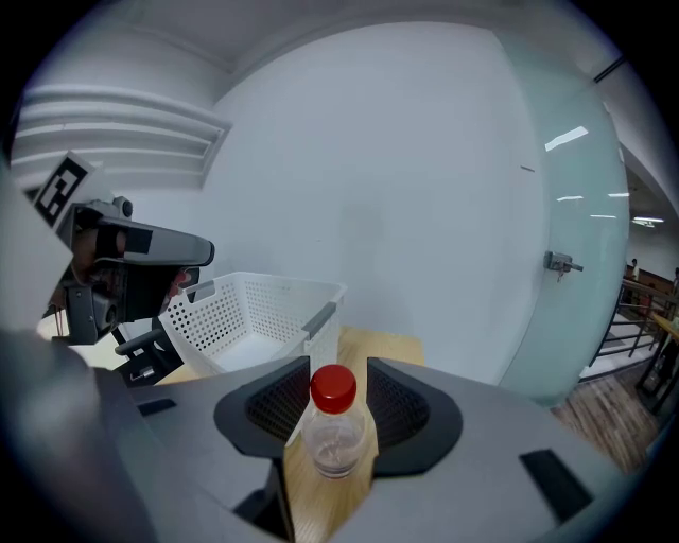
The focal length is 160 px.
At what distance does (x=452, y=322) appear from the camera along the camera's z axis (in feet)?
2.274

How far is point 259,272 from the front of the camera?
1079 millimetres

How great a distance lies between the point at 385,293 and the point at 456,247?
0.397 metres

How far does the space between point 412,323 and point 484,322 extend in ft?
1.256

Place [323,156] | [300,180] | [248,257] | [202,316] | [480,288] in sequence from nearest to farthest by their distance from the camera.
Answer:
[202,316]
[480,288]
[323,156]
[300,180]
[248,257]

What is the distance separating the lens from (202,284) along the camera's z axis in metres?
0.336

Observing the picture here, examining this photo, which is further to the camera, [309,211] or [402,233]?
[309,211]

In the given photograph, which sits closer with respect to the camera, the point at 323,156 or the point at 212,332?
the point at 212,332

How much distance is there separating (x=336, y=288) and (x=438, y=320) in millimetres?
669

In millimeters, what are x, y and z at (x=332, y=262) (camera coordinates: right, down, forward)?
(-28, -74, 848)

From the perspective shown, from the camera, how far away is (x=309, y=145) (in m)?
0.720

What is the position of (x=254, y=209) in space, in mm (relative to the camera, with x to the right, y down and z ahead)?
(-561, -449, 960)

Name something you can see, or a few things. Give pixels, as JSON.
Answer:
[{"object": "red cap", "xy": [334, 388]}, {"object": "small clear bottle", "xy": [337, 443]}]

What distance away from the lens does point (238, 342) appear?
1.419 ft

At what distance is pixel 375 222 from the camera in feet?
2.356

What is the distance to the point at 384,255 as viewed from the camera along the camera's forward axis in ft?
2.428

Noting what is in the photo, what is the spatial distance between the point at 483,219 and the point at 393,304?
58.5 cm

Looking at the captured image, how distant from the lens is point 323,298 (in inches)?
13.76
